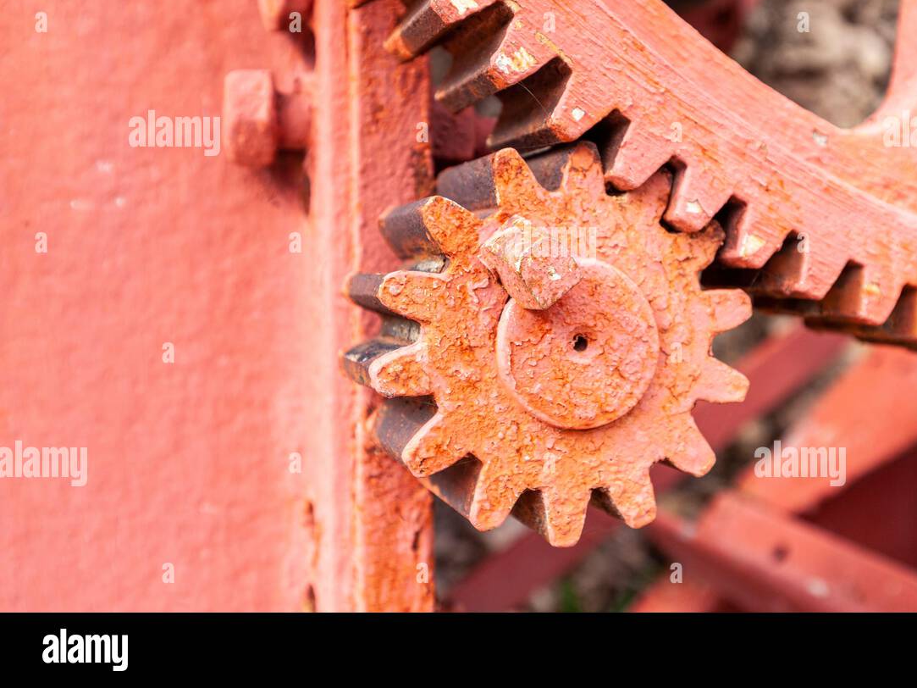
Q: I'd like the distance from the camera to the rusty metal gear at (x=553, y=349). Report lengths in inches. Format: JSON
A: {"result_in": 20.1}
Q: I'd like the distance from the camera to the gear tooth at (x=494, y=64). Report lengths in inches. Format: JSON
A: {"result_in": 20.0}
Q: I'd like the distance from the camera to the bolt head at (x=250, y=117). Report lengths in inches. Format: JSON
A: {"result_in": 22.6}
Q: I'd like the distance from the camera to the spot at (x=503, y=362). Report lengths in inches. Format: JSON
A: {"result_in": 19.9}
